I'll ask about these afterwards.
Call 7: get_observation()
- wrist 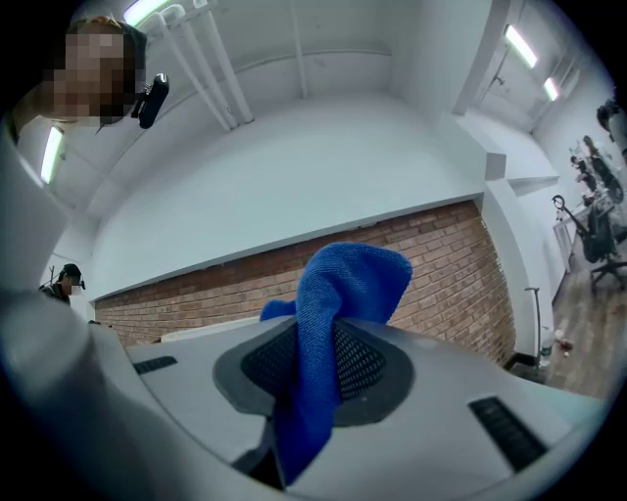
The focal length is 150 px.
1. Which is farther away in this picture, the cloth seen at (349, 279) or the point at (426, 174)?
point at (426, 174)
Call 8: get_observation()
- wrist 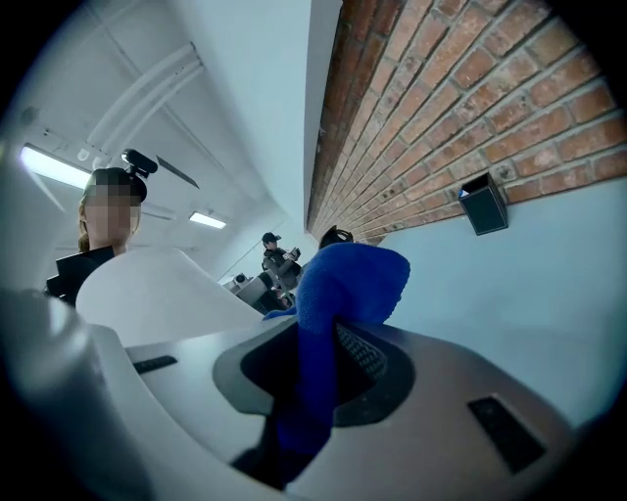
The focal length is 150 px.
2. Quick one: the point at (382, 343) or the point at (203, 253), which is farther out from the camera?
point at (203, 253)
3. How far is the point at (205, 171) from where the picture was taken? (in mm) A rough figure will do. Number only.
2089
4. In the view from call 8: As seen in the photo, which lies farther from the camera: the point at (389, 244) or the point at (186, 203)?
point at (186, 203)
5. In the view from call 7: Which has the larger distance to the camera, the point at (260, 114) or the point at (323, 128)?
point at (260, 114)
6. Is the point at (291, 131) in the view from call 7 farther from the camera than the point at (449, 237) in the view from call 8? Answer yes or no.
Yes.
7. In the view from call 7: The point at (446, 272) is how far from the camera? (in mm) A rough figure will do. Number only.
718
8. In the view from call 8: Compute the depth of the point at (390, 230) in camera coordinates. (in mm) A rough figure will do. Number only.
872
